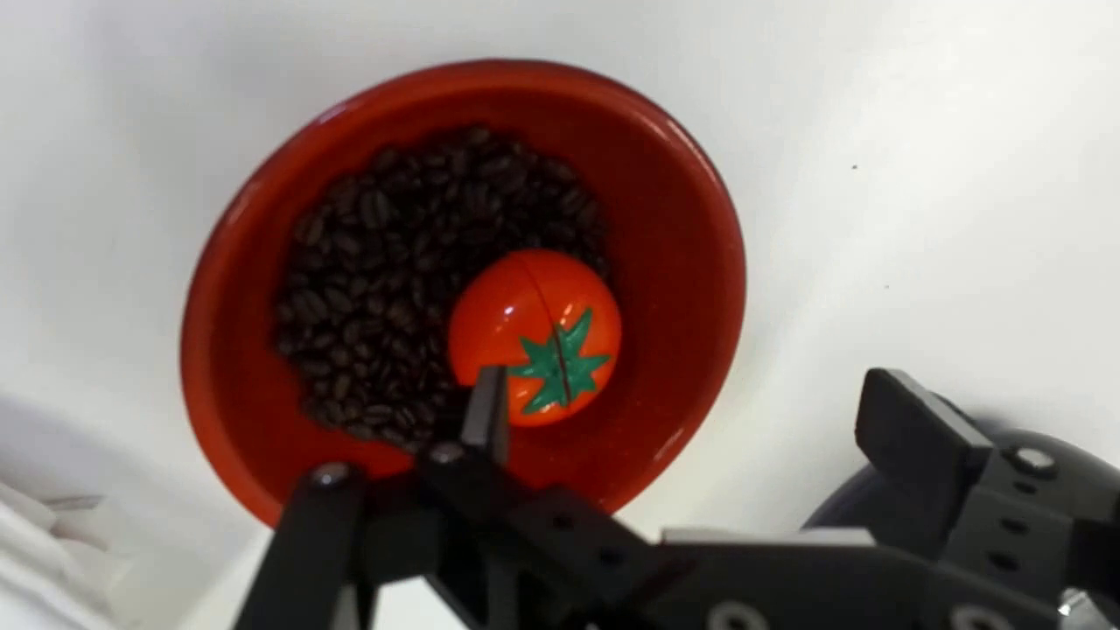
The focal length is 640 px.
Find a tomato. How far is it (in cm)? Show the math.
Location: (535, 336)
Edge pixels: (470, 283), (605, 387)
Span in pixels = √((605 - 470)² + (387 - 283)²) = 170 px
Real span ≈ 5.9 cm
Depth = focal length × real span / span in pixels = 640 × 5.9 / 170 = 22.2 cm
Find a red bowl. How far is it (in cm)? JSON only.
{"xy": [682, 280], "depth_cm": 21.1}
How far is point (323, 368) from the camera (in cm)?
20.7
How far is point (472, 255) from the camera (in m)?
0.214
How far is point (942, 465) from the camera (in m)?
0.129
